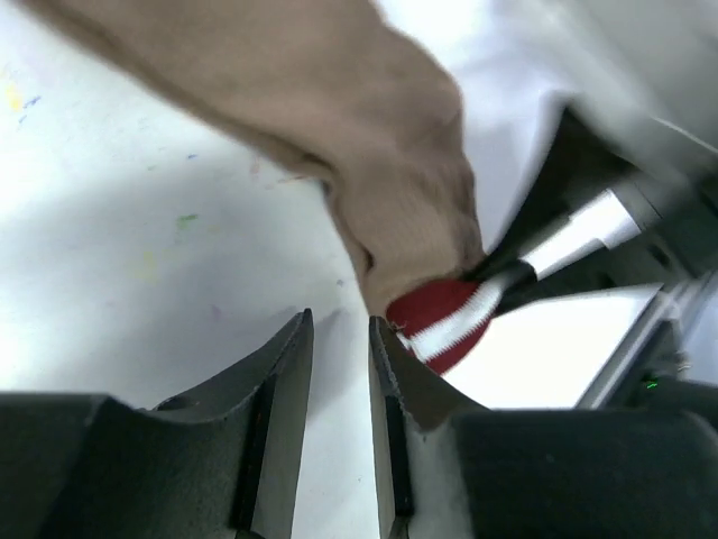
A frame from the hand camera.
> Is the sock within a radius of 7.7 centimetres around the gripper fingertips? (yes/no)
Yes.
> Along the gripper's pointing direction, how far is the fingertip plane from the tan ribbed leg?
7.6 centimetres.
> Is the tan ribbed leg left or right of the robot hand?
Left.
